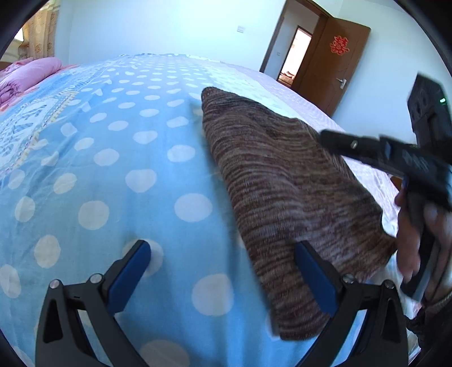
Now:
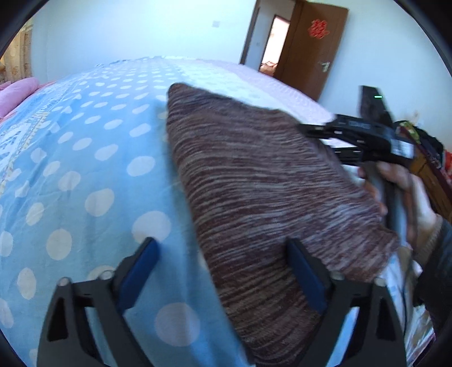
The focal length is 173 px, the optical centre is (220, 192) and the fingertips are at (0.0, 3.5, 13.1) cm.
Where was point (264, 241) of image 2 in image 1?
[291, 223]
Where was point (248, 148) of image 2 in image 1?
[274, 150]
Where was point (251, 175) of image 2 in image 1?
[279, 172]
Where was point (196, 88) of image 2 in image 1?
[227, 92]
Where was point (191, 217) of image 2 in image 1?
[230, 202]
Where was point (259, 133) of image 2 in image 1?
[280, 138]
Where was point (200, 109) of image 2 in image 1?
[231, 110]
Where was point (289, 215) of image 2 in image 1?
[306, 208]
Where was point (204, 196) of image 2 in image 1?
[243, 185]
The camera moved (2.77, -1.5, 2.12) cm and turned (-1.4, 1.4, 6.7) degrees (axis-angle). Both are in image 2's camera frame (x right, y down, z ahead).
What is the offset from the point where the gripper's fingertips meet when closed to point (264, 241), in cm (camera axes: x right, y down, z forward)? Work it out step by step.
In image 1: (291, 223)
Lens distortion: small
With the camera's turn undone = (291, 223) rotated by (1.4, -1.4, -6.7) degrees = (289, 210)
Parallax in y = 210 - 241 = -31 px
Pixels from centre = 210 - 192 = 18 px
Depth = (focal length * move down - pixels from centre * move ahead) / parallax = (173 * (-1.5) - 18 * 2.12) / (-31) = (-259.5 - 38.16) / (-31) = -297.66 / (-31) = 9.6 cm
Right of the camera ≈ 2.5 cm
Down from the camera ≈ 2.9 cm
Offset = (right, down, depth) - fingertips = (2.5, 2.9, 9.6) - (0.0, 3.5, 13.1) = (2.5, -0.6, -3.5) cm
Would the fingertips close on that exact spot? maybe
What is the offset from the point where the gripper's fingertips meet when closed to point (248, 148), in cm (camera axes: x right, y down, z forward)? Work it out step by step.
In image 1: (274, 150)
Lens distortion: too large to triangulate
Estimated depth ≈ 16.3 cm
Right of the camera ≈ 2.7 cm
Down from the camera ≈ -4.3 cm
Offset = (right, down, depth) - fingertips = (2.7, -4.3, 16.3) - (0.0, 3.5, 13.1) = (2.7, -7.8, 3.2) cm
Would the fingertips close on that exact spot? no
